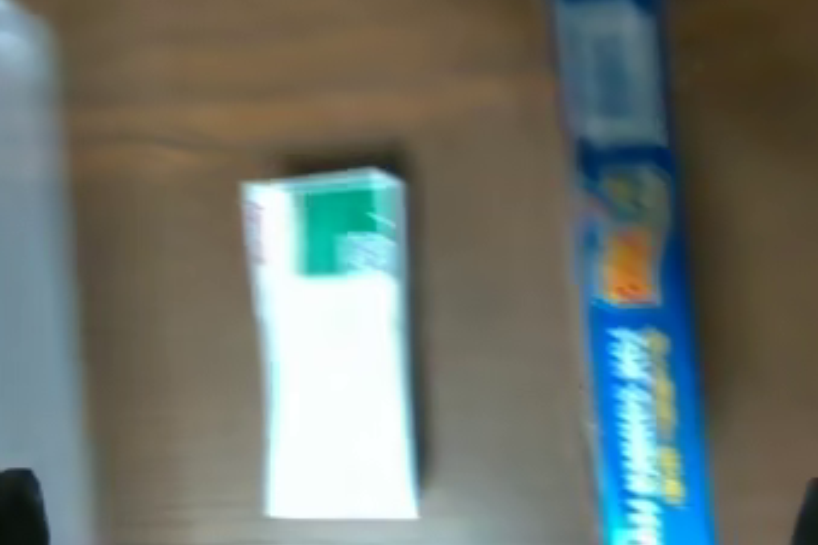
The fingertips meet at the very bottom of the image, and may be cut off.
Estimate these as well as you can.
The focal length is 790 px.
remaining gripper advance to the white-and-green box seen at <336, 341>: 6.5 inches
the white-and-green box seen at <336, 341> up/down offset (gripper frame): Down: 2.8 inches
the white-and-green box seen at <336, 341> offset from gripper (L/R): Left: 1.2 inches
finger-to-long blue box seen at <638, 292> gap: 4.3 inches
